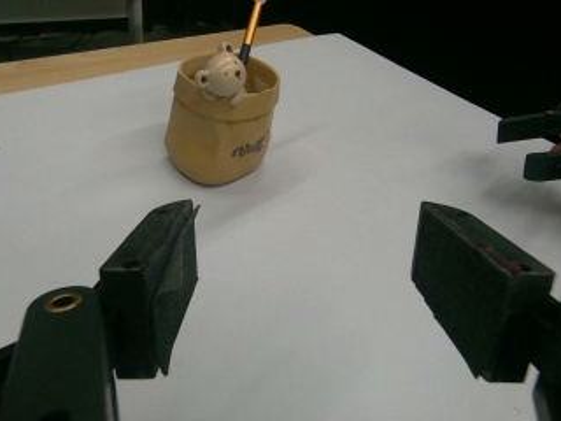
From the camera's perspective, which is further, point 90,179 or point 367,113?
point 367,113

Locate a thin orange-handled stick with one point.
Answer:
(249, 23)

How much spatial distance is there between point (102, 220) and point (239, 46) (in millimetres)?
400

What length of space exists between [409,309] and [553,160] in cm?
17.2

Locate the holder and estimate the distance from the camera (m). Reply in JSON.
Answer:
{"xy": [220, 123], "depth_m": 0.264}

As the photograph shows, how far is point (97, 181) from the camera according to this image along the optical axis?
11.03 inches

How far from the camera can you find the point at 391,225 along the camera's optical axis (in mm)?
319

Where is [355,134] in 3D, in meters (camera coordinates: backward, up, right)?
(-0.414, 0.082, 0.080)

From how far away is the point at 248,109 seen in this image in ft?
0.875

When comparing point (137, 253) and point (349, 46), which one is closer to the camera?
point (137, 253)

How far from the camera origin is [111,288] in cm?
6.8

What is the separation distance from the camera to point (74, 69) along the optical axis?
423 millimetres

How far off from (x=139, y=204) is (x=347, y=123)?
25.3 centimetres

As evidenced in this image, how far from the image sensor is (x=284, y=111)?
16.39 inches

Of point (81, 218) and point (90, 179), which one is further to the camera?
point (90, 179)

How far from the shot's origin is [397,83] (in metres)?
0.540

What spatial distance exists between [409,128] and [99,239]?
357 millimetres

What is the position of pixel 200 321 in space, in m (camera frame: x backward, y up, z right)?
(-0.219, -0.064, -0.046)

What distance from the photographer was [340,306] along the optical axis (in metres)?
0.249
